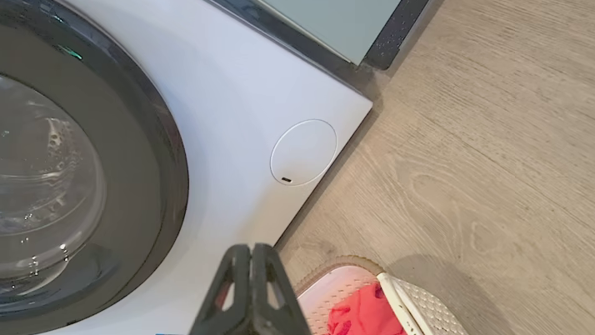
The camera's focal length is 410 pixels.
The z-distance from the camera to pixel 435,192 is 55.5 centimeters.
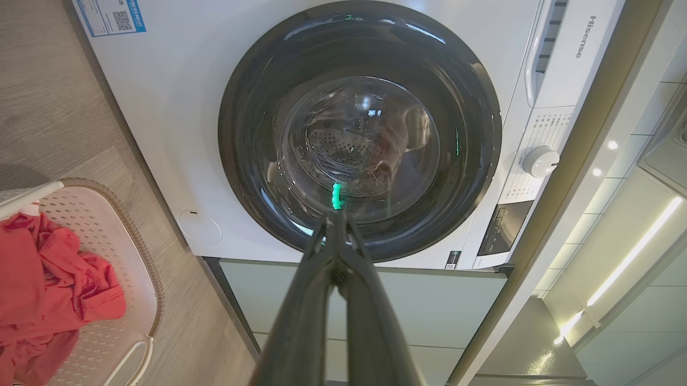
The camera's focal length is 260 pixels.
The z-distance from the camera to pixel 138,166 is 56.1 centimeters.
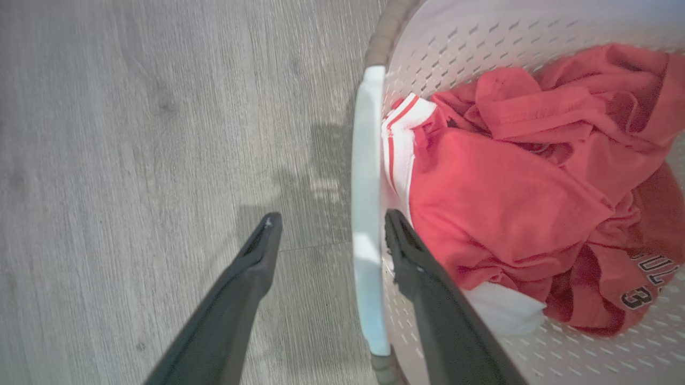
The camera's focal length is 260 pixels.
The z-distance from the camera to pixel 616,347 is 16.4 centimeters.
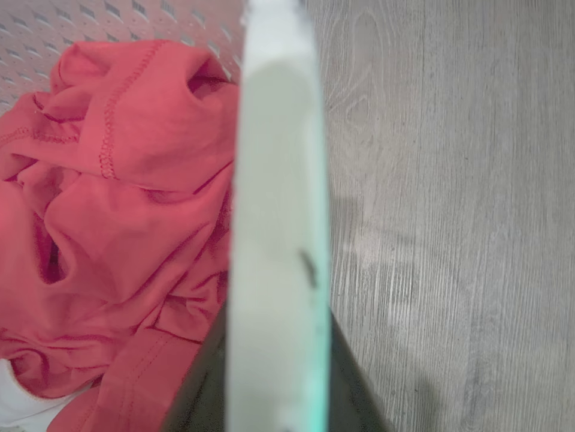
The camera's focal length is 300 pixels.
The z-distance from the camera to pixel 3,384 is 14.5 centimeters.
